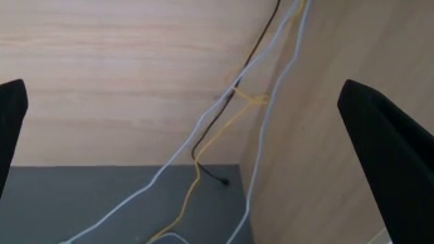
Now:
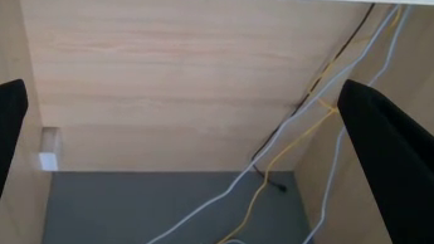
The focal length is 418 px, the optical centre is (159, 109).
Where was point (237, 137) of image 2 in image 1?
[173, 130]
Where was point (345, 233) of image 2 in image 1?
[273, 225]
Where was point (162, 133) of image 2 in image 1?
[97, 127]
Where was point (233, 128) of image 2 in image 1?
[167, 121]
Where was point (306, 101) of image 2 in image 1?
[235, 92]
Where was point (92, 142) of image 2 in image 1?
[28, 136]
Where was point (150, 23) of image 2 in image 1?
[60, 15]
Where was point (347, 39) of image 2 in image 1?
[265, 29]
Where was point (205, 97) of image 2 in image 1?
[132, 90]
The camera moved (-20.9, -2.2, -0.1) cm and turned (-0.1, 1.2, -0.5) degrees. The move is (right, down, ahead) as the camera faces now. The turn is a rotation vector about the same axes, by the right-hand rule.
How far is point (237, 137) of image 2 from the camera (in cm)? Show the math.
Match in image 1: (173, 130)
Lens distortion: small
Without the rotation = (173, 130) rotated by (0.1, -1.2, 0.5) degrees = (164, 129)
Parallax in x = 164 − 237 = -73 px
Pixels from centre = 164 − 159 = 5 px
Depth = (focal length × move right − pixels from centre × move ahead) ÷ parallax = (418 × (-20.9) − 5 × (-0.1)) ÷ (-73) = (-8736.2 − (-0.5)) ÷ (-73) = -8735.7 ÷ (-73) = 119.7 cm
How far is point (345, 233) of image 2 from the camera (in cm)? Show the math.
Match in image 1: (273, 225)
Lens distortion: small
Without the rotation = (273, 225) rotated by (0.1, -1.2, 0.5) degrees = (263, 225)
Parallax in x = 263 − 345 = -82 px
Pixels from centre = 263 − 159 = 104 px
Depth = (focal length × move right − pixels from centre × move ahead) ÷ parallax = (418 × (-20.9) − 104 × (-0.1)) ÷ (-82) = (-8736.2 − (-10.4)) ÷ (-82) = -8725.8 ÷ (-82) = 106.4 cm
